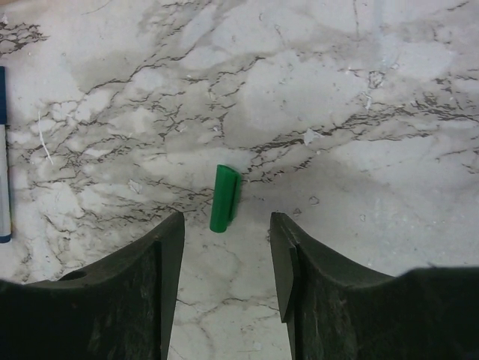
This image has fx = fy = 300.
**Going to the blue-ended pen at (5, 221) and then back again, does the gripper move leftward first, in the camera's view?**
Yes

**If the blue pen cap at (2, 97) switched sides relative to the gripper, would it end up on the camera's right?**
Yes

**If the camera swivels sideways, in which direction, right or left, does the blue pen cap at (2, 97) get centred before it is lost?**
Left

